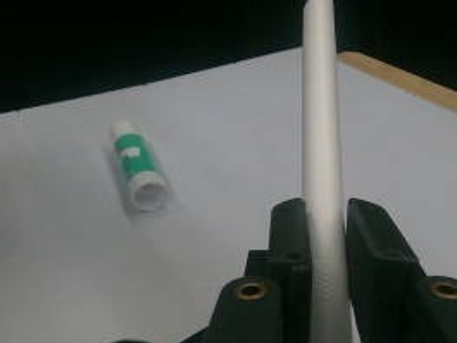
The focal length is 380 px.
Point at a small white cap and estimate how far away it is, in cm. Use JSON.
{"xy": [149, 188], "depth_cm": 26.0}
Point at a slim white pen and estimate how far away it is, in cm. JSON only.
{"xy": [331, 338], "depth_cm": 8.3}
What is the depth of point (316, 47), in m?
0.126
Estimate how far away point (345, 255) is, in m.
0.092
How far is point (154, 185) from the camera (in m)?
0.260
